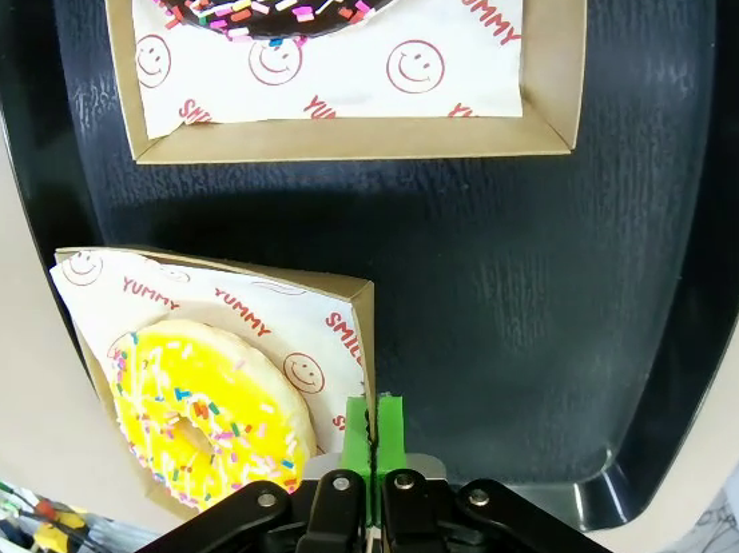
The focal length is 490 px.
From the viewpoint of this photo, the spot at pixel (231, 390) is 14.3 cm away.
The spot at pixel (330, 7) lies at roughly 10.7 cm from the camera.
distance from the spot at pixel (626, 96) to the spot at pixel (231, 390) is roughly 16.2 cm
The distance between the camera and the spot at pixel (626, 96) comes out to 14.2 cm.
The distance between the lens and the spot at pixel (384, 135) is 13.4 cm.
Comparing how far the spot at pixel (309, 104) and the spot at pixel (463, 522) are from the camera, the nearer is the spot at pixel (463, 522).
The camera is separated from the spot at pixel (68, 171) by 17.6 cm.
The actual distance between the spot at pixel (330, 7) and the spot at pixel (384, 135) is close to 4.0 cm.
